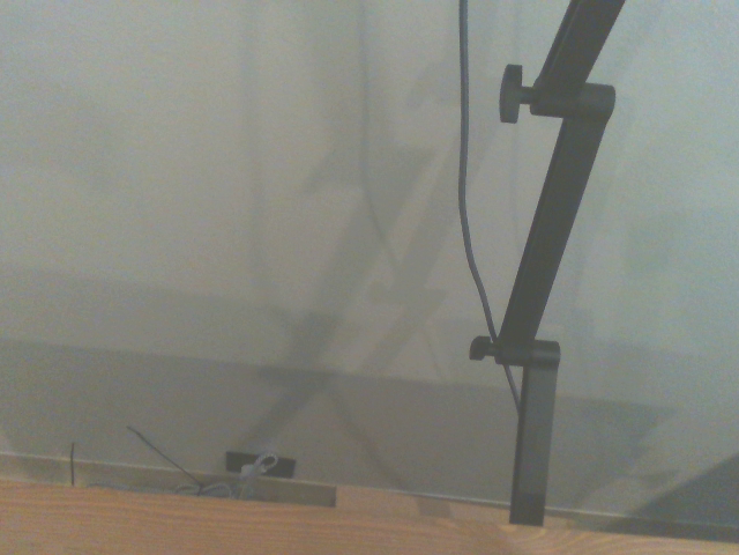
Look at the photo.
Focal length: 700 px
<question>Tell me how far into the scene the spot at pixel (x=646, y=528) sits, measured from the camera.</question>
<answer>Estimated at 116.1 cm.</answer>
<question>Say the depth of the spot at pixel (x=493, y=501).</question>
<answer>115.3 cm.</answer>
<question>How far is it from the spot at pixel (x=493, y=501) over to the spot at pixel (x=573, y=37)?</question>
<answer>88.2 cm or so.</answer>
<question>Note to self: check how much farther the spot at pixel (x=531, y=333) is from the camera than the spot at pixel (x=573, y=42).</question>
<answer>Close to 16.5 cm.</answer>
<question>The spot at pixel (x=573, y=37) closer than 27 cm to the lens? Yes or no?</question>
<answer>no</answer>
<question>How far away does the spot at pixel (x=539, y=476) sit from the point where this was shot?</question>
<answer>Roughly 60.2 cm from the viewpoint.</answer>
